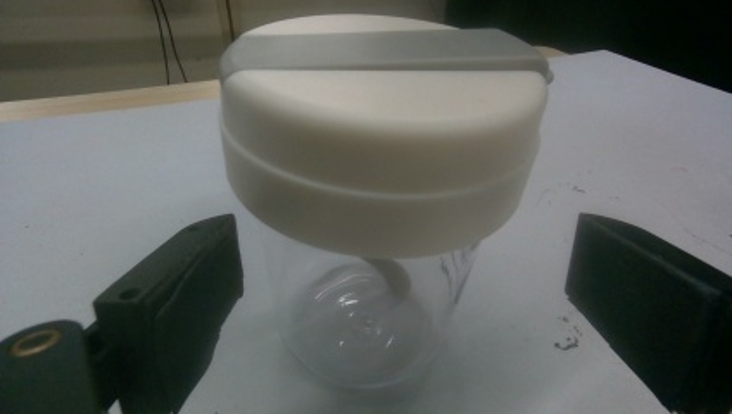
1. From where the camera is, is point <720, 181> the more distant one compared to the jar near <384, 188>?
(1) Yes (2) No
(1)
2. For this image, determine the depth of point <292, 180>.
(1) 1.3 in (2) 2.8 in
(2)
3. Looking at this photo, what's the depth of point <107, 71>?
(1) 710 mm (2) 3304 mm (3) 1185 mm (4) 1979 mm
(3)
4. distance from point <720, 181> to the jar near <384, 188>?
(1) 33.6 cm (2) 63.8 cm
(1)
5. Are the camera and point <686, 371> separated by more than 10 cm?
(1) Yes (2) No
(2)
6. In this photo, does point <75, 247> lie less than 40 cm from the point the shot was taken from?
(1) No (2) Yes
(2)
